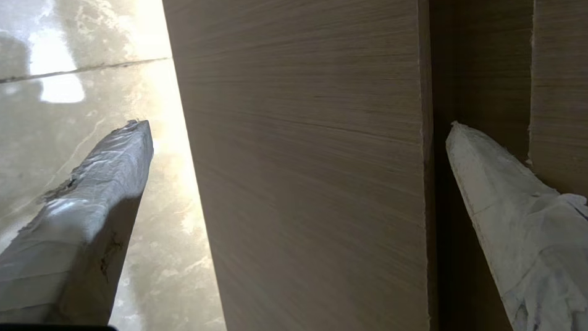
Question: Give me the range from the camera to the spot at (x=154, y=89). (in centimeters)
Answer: 55.7 cm

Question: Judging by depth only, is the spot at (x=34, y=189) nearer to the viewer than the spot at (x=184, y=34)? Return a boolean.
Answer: False

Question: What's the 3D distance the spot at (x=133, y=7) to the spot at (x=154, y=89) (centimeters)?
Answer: 11.4 cm

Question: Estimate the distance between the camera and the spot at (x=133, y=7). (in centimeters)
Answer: 52.2 cm

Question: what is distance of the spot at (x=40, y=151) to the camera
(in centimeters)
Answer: 48.6 cm

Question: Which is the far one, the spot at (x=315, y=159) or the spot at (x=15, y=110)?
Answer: The spot at (x=15, y=110)

